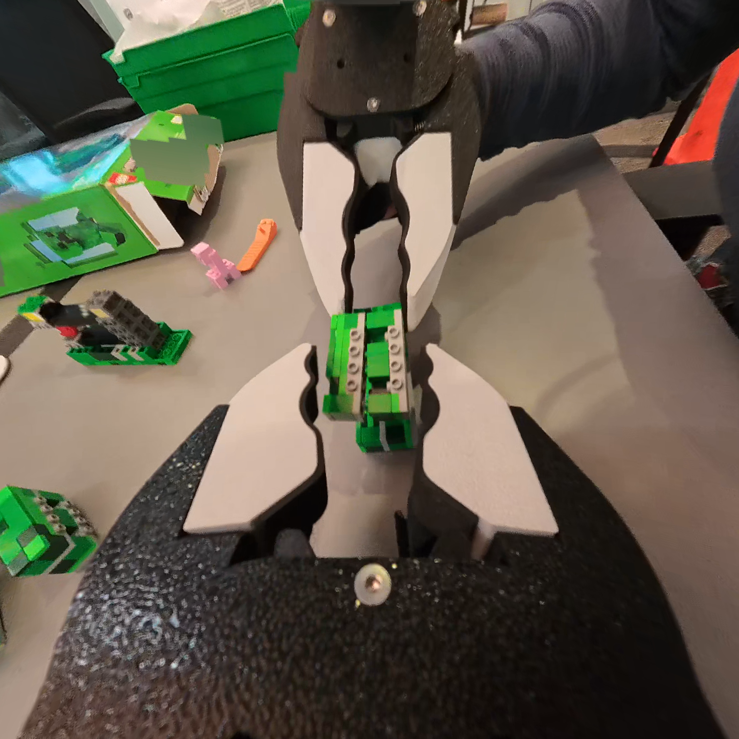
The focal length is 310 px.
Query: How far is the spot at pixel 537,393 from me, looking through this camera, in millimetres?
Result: 176 millimetres
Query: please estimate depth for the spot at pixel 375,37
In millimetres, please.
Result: 139 millimetres
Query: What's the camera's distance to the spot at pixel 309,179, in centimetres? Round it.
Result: 15 centimetres
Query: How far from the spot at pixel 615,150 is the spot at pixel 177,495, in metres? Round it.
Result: 2.17 metres
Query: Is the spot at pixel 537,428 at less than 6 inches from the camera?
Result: Yes
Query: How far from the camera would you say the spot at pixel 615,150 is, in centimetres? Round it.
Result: 149 centimetres
